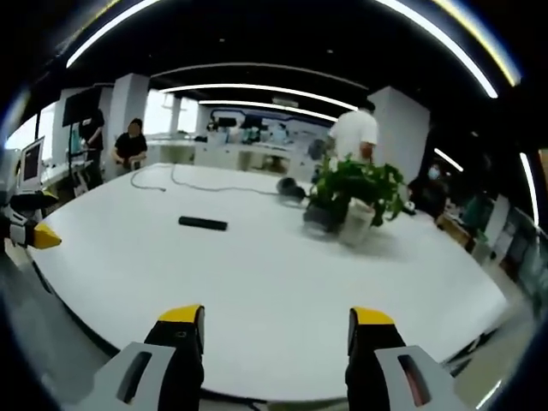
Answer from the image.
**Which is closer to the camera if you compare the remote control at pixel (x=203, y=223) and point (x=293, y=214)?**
Looks like the remote control at pixel (x=203, y=223).

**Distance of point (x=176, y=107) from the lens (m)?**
I'd say 3.819 m.

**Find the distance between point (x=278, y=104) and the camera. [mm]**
Point (x=278, y=104) sits about 4215 mm away.

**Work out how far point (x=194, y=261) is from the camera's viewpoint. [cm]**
That's 35.7 cm.

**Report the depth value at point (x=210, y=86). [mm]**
Looks like 3502 mm.

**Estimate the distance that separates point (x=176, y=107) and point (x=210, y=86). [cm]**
My estimate is 117.4 cm.

